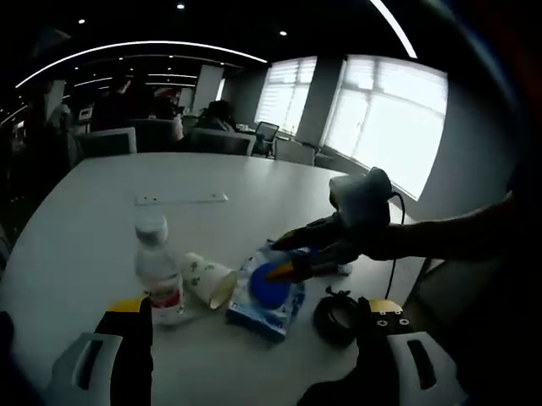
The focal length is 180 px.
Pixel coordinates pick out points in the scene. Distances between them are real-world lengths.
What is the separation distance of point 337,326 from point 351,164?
8.431 ft

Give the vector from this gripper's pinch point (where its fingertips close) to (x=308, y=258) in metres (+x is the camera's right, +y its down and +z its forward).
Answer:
(0.059, 0.003, 0.087)

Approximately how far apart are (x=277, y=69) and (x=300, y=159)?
3.68 metres

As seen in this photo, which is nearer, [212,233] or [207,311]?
[207,311]

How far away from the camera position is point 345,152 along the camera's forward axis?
2.44m

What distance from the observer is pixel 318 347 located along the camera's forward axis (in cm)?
23.5

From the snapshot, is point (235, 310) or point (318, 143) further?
point (318, 143)

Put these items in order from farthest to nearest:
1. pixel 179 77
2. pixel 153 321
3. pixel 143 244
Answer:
pixel 179 77 → pixel 153 321 → pixel 143 244

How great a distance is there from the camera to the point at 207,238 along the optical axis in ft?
1.36

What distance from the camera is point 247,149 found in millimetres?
1274

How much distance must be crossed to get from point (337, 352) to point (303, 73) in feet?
13.63

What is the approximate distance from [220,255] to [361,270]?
37.4cm

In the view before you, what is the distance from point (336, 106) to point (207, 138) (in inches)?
93.70

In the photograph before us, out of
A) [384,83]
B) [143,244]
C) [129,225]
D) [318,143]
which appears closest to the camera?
[143,244]

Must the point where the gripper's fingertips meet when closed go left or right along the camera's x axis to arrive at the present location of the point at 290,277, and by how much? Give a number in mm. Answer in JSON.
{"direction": "right", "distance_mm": 33}

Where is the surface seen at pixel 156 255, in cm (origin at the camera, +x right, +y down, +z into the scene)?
(-10.5, 3.9, 15.1)

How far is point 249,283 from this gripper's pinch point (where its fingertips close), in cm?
21.4

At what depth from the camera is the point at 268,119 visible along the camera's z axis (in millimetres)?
3975

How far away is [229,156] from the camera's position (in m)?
1.04

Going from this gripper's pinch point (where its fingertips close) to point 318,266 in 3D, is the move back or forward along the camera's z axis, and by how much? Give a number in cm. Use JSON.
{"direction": "forward", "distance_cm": 7.2}

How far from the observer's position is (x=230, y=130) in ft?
4.22

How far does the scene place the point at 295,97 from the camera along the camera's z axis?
122.91 inches

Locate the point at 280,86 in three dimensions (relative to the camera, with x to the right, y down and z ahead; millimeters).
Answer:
(418, -3029, 3431)

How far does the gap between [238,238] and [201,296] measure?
211 mm

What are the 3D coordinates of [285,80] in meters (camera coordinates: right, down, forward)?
(0.526, -3.099, 3.266)

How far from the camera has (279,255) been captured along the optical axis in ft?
1.32

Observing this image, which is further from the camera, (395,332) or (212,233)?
(212,233)
